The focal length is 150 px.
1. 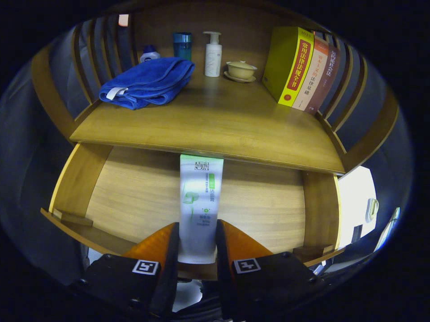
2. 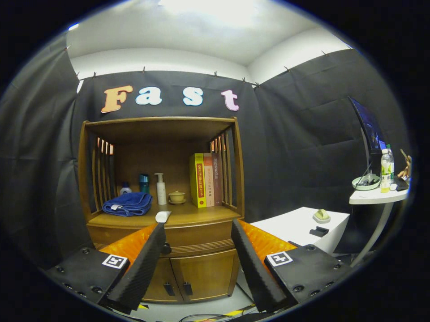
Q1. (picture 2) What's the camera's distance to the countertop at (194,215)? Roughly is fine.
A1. 0.52 m

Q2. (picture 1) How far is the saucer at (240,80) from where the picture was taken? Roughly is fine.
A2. 0.39 m

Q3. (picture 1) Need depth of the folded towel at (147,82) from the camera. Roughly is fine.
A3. 0.23 m

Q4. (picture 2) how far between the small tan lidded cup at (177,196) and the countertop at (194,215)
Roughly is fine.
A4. 0.23 m

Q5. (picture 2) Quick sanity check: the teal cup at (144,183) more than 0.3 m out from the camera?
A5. yes

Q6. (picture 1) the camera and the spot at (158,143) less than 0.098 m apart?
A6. no

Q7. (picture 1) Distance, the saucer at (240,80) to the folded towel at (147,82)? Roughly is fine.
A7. 0.29 m

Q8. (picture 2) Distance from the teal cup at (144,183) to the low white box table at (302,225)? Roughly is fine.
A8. 0.87 m

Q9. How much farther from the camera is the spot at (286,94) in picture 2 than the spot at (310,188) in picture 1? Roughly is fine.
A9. 1.07 m

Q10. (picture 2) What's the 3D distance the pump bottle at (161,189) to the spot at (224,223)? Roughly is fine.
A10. 0.41 m

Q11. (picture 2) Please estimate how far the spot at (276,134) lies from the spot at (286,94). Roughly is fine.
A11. 0.57 m

